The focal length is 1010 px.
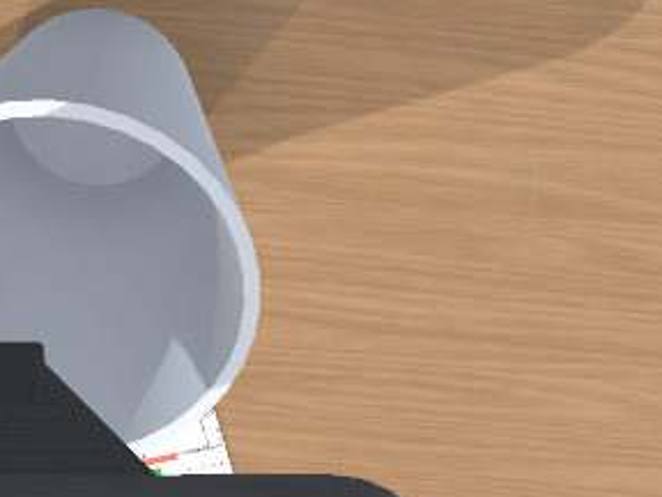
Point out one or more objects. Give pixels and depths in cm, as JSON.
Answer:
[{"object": "cup", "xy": [65, 228], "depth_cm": 26.9}]

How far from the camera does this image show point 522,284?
0.33 metres

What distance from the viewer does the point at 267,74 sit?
28.7 centimetres

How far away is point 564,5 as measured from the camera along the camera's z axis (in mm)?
290

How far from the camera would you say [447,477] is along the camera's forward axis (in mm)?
364

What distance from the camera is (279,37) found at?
0.927 feet

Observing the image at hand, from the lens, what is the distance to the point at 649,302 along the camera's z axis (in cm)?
34.0

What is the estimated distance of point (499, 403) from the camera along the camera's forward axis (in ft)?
1.15
